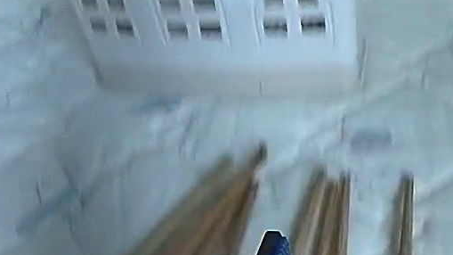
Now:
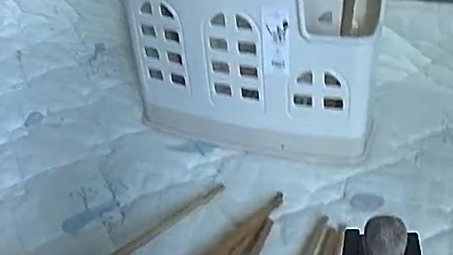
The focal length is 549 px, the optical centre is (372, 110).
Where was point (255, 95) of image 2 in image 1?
[217, 30]
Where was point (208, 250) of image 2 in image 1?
[185, 230]
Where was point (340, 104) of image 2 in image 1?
[322, 24]
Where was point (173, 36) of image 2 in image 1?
out of view
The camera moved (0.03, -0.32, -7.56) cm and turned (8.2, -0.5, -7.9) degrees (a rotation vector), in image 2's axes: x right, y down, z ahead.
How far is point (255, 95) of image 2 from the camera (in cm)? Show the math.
Match in image 1: (217, 30)
Lens distortion: too large to triangulate
Depth ≈ 39.2 cm
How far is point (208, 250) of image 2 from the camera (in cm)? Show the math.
Match in image 1: (185, 230)
Lens distortion: too large to triangulate
Depth ≈ 33.7 cm
